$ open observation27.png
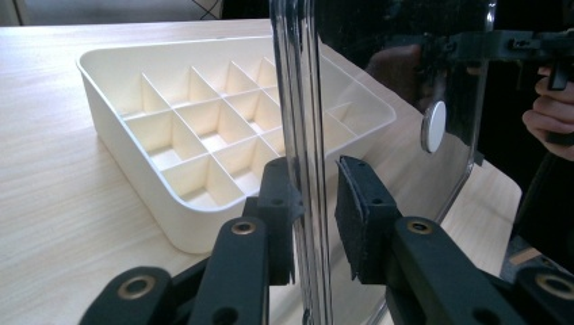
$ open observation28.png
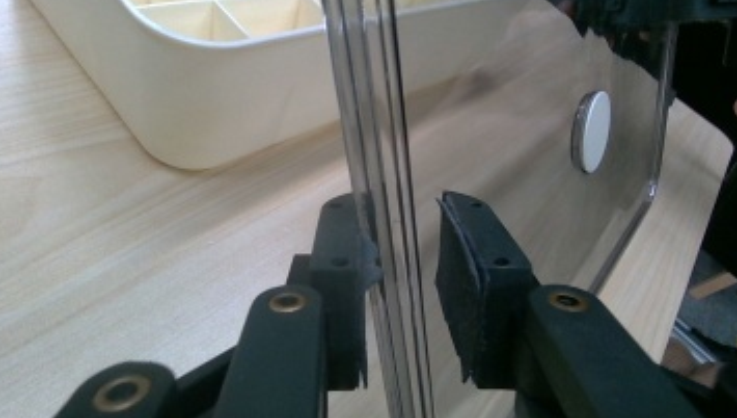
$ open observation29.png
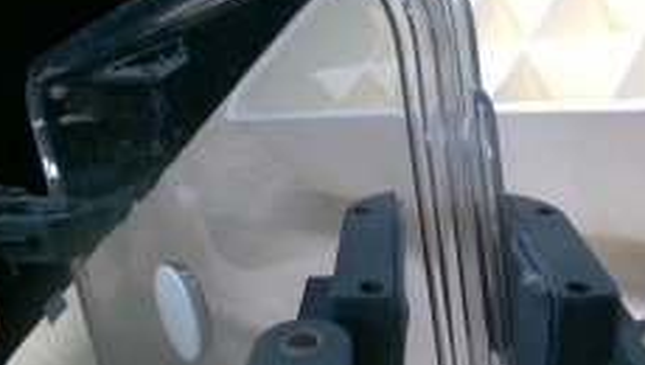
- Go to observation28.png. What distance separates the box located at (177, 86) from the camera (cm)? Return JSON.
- {"value_cm": 16.2}
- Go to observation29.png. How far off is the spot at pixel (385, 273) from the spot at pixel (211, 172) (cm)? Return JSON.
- {"value_cm": 16.1}
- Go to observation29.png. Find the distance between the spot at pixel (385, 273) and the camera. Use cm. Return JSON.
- {"value_cm": 8.1}
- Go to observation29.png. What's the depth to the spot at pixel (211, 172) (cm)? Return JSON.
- {"value_cm": 23.3}
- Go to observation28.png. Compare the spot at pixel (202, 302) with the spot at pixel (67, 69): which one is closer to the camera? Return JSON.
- {"value": "spot at pixel (202, 302)"}
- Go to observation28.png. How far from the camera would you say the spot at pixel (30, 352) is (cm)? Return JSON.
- {"value_cm": 14.7}
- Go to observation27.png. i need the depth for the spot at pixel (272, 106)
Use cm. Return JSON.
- {"value_cm": 34.8}
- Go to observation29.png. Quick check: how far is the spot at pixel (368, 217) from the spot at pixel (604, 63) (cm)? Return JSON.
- {"value_cm": 16.8}
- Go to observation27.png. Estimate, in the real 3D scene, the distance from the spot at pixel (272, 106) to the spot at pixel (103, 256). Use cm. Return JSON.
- {"value_cm": 22.4}
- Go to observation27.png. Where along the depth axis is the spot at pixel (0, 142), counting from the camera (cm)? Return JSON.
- {"value_cm": 25.3}
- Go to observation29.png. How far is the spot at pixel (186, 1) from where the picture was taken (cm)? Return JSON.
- {"value_cm": 18.8}
